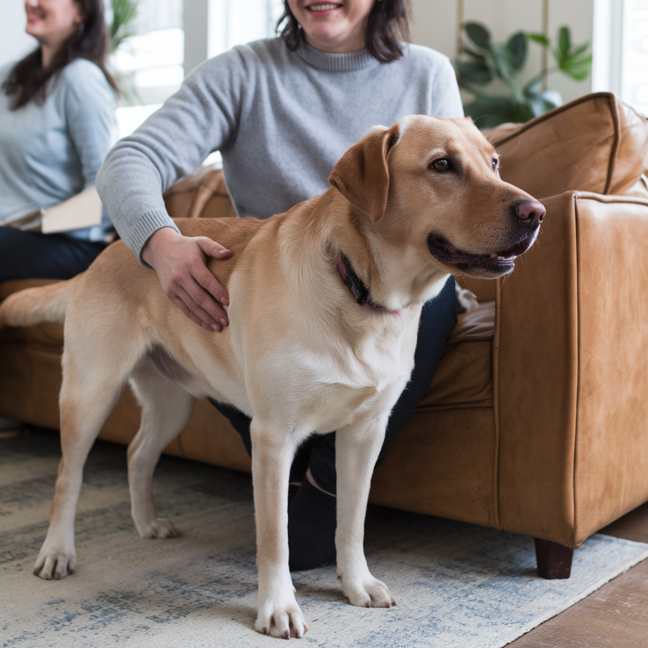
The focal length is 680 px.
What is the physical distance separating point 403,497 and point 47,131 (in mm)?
2196

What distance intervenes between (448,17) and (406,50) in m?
3.05

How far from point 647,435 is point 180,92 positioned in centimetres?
139

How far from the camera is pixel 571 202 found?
52.8 inches

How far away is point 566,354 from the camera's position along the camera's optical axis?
1347mm

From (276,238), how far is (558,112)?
3.02ft

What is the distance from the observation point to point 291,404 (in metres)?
1.21

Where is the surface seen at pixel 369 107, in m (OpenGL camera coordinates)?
(0.11, 0.53, -1.67)

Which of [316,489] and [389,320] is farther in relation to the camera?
[316,489]

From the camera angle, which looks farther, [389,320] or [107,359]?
[107,359]

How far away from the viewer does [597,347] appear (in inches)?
54.7

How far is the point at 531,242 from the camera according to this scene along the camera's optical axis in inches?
42.3

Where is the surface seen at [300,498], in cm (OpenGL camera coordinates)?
(-6, -41, -158)

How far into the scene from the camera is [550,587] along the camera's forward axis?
140cm

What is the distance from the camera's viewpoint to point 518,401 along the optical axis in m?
1.43

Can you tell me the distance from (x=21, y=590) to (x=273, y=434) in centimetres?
64

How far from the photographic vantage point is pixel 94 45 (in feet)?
9.71

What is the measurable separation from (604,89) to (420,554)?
11.1 feet

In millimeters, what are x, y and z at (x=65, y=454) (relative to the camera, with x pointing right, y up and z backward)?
(-592, -298, -1551)

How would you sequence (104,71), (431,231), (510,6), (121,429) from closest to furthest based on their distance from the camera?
1. (431,231)
2. (121,429)
3. (104,71)
4. (510,6)

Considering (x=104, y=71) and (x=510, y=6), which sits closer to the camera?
(x=104, y=71)

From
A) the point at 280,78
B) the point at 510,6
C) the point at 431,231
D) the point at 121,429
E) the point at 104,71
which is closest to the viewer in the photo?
the point at 431,231

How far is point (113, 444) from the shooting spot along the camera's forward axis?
2824 mm
